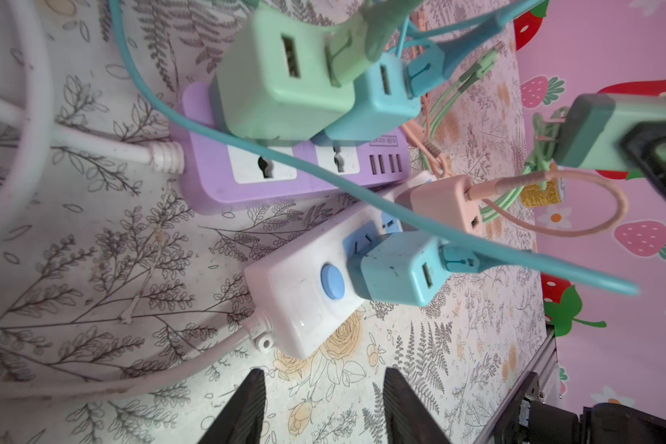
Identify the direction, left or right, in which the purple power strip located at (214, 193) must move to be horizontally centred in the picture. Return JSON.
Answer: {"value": "right"}
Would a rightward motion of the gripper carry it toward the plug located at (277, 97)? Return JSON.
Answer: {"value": false}
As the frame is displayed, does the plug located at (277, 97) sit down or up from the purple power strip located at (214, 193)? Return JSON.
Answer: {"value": "up"}
